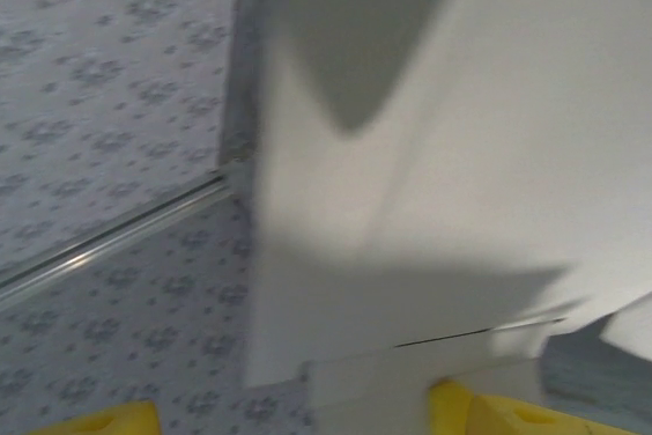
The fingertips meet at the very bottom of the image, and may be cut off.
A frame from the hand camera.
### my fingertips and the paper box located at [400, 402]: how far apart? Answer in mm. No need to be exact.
140 mm

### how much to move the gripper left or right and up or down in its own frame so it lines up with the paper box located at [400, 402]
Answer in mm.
right: 44 mm, then down: 89 mm

